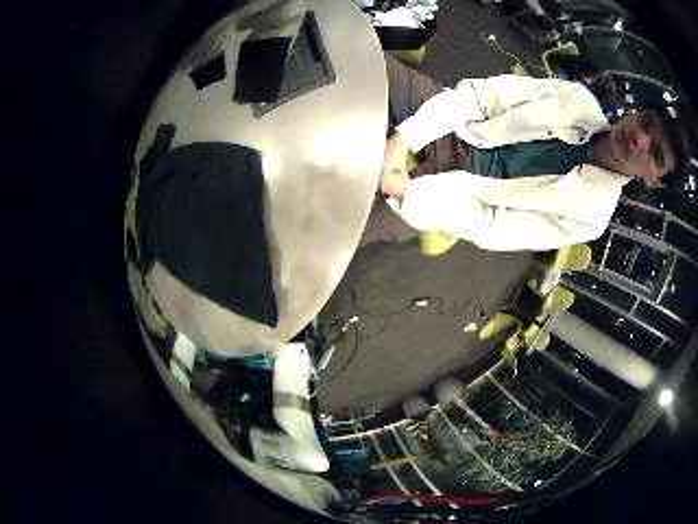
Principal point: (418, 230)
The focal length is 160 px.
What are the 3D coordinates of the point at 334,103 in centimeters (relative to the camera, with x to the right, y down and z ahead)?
(-12.5, -18.9, 18.7)

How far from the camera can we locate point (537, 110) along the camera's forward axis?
0.933ft

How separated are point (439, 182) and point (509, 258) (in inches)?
71.96

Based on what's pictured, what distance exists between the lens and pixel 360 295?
3.646 feet

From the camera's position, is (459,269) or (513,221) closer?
(513,221)

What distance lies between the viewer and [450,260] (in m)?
1.406

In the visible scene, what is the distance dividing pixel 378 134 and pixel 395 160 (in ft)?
0.550

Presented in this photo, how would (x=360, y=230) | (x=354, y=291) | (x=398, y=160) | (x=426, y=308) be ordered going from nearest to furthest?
(x=360, y=230) → (x=398, y=160) → (x=354, y=291) → (x=426, y=308)

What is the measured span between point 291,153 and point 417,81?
0.435 meters

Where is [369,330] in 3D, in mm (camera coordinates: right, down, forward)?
(-419, 852, 1230)

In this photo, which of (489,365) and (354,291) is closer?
(354,291)

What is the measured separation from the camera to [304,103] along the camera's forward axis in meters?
0.166

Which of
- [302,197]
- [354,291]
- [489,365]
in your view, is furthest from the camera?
[489,365]

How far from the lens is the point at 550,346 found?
2.486 m

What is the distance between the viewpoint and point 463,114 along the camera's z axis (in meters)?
0.390

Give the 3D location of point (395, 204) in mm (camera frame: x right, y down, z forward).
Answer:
(-63, -73, 441)

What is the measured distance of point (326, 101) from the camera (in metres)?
0.180

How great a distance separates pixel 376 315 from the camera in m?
1.216

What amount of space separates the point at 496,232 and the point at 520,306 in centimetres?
282.4

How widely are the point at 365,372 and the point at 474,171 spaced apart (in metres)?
2.065

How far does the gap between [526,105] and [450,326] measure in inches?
78.02

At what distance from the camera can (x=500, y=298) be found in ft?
6.654

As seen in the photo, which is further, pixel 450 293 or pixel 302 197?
pixel 450 293
